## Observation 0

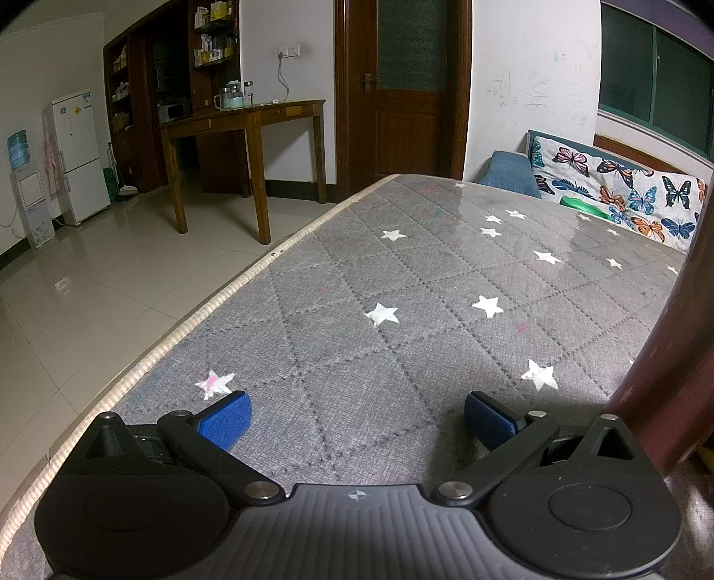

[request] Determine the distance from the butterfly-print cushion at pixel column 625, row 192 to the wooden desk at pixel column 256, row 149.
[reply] 1.98 m
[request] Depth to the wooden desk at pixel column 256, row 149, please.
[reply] 1.49 m
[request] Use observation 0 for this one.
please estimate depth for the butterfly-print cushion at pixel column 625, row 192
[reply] 1.26 m
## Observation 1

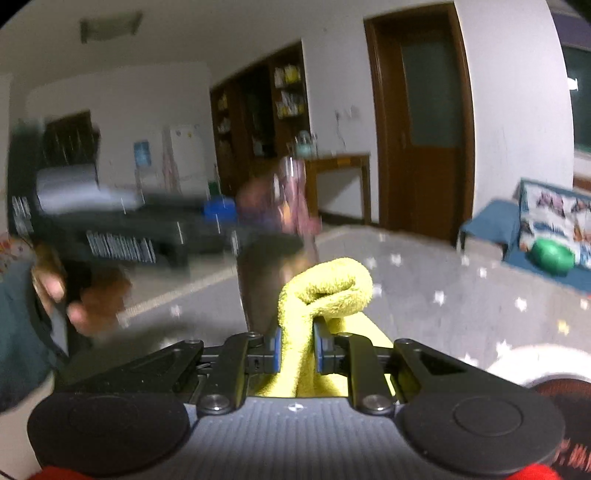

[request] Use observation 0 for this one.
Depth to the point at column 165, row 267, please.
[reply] 1.70 m
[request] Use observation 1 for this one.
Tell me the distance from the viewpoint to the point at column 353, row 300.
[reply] 0.12 m
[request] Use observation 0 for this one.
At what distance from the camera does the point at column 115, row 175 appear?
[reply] 2.97 m
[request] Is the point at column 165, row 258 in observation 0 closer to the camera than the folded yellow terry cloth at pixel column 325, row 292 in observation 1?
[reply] no
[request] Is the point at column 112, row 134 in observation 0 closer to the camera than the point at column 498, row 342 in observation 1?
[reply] no
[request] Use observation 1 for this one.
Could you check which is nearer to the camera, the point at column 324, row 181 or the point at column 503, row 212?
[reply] the point at column 503, row 212
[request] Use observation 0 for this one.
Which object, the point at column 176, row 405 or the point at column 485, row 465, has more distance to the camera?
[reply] the point at column 176, row 405
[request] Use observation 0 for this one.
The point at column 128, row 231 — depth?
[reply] 2.22 m
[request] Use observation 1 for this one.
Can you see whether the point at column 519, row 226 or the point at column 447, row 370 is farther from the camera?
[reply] the point at column 519, row 226
